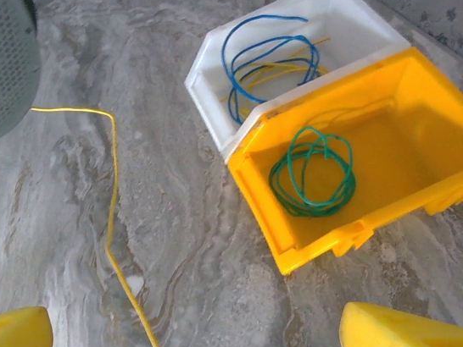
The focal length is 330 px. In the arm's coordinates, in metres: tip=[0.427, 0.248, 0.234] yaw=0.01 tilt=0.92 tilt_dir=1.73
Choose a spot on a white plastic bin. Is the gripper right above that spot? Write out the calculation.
White plastic bin: pixel (207, 77)
Where the gripper would land: (244, 346)
Gap right in the image ≈ -0.015 m
Gap up in the image ≈ 0.270 m
Image right, in the arm's axes = (cos(yaw), sin(yaw)) = (cos(0.01), sin(0.01)) = (1.000, 0.010)
Image up, in the arm's axes = (-sin(yaw), cos(yaw)) = (-0.010, 1.000)
Move = gap right × image right + gap up × image up = -0.015 × (1.000, 0.010) + 0.270 × (-0.010, 1.000) = (-0.018, 0.270) m
Target = tip + move = (0.427, 0.248) + (-0.018, 0.270) = (0.409, 0.518) m
Length of the move = √((-0.018)² + 0.270²) = 0.271 m
Lined up (within 0.02 m)? 0.271 ≥ 0.02, so no
